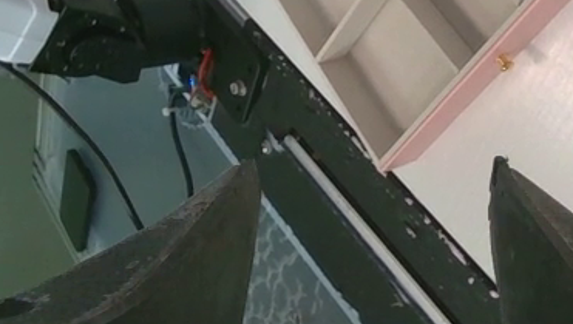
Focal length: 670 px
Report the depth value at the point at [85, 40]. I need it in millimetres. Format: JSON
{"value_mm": 500}

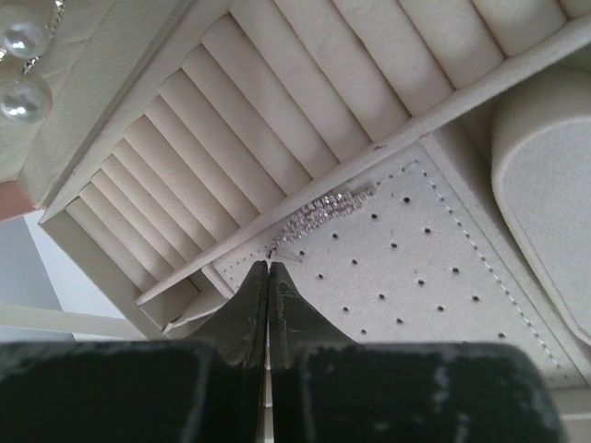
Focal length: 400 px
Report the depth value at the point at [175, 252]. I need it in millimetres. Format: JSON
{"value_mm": 187}

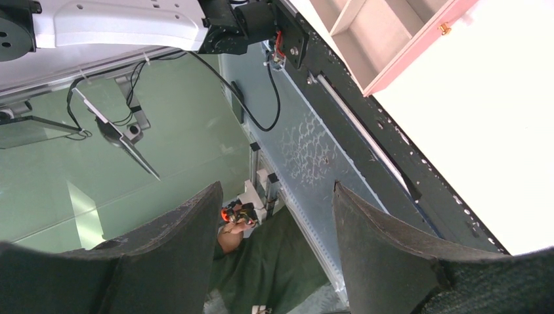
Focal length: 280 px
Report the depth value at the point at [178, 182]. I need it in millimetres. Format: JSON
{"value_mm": 1728}

